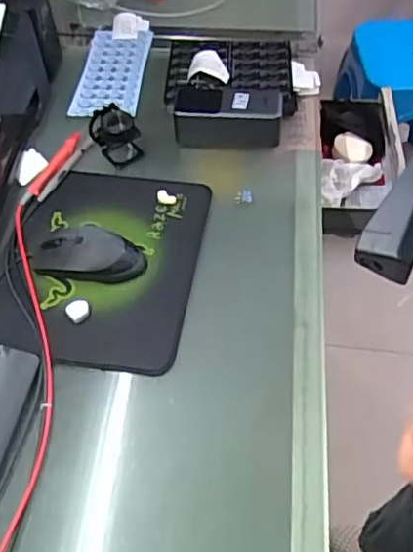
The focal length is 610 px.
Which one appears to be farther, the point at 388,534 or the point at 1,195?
the point at 388,534

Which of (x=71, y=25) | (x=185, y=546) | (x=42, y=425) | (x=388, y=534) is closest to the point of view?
(x=185, y=546)

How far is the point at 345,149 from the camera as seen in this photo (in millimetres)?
895

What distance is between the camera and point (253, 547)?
481mm

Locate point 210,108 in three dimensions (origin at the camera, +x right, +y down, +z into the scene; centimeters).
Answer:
(0.5, -19.7, 71.4)

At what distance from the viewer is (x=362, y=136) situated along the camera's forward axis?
2.925 ft

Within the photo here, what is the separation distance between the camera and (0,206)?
69.7 cm

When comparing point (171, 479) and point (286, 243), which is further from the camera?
point (286, 243)

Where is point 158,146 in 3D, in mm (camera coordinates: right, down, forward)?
(-59, -161, 756)

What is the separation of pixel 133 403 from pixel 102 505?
91 millimetres

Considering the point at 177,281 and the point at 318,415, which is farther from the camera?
the point at 177,281

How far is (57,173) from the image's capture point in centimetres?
71.6

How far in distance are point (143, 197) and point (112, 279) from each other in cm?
13.2

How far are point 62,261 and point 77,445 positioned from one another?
18.6 cm

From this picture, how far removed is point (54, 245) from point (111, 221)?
0.077 m

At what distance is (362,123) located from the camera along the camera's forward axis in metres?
0.905

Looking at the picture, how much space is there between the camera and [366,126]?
90.3 cm

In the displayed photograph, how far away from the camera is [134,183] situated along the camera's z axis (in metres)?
0.724

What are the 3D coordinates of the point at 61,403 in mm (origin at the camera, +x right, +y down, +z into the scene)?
(-130, 114, 555)

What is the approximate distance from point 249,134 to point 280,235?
0.138 meters

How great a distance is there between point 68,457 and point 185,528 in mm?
115

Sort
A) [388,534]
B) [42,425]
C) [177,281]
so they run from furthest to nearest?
1. [388,534]
2. [177,281]
3. [42,425]

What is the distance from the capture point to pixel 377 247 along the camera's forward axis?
297 mm
